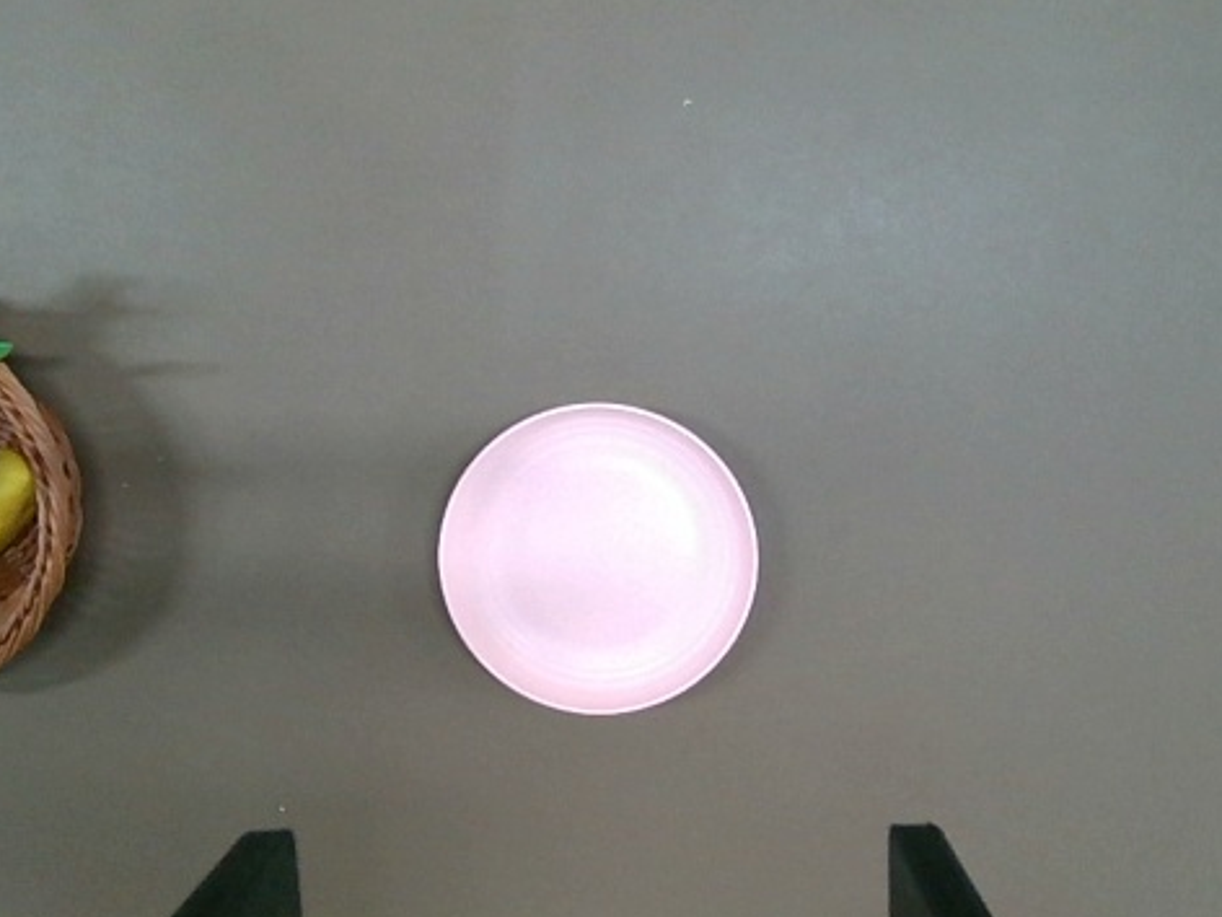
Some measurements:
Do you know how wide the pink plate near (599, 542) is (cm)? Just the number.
19.8
